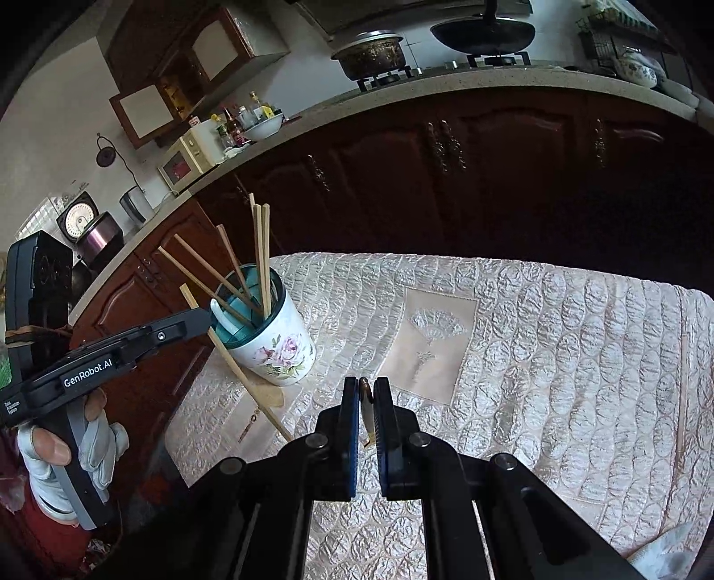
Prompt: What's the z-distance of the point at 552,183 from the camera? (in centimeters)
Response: 53

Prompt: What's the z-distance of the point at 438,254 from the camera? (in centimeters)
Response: 91

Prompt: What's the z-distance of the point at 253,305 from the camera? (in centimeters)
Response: 36

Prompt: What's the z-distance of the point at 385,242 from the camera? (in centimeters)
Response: 97

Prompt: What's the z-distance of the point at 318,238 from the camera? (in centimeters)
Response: 108

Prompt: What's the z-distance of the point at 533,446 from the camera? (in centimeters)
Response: 21

